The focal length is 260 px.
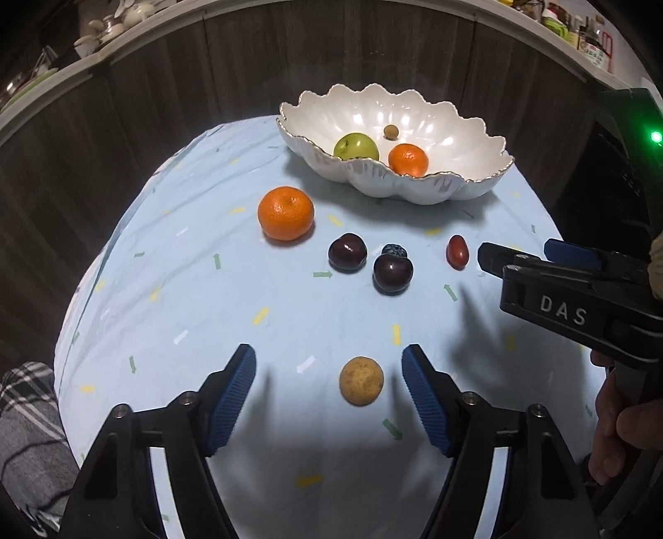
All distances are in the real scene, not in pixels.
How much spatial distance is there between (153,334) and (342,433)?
0.156 meters

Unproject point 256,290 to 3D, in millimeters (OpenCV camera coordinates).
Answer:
(-54, 6, 187)

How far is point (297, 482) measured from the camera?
11.2 cm

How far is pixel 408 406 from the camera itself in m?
0.138

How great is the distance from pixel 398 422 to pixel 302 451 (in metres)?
0.059

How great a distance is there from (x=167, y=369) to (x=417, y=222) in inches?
9.77

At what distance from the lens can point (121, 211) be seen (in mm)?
603

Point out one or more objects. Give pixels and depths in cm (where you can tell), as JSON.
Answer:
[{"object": "light blue cloth", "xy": [173, 265], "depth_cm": 19.9}, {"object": "pale worktop", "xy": [173, 37]}]

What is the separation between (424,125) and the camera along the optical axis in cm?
31.9

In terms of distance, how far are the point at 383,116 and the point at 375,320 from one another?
0.329m

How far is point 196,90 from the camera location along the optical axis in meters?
0.440

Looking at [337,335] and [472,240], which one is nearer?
[337,335]

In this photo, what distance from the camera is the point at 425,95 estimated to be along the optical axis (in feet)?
1.409

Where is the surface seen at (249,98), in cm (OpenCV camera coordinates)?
(-19.1, -44.3, 47.6)

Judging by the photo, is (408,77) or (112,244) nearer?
(112,244)

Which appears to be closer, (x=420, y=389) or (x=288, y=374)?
(x=420, y=389)

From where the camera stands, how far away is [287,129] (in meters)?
0.239

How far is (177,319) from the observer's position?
0.170 m
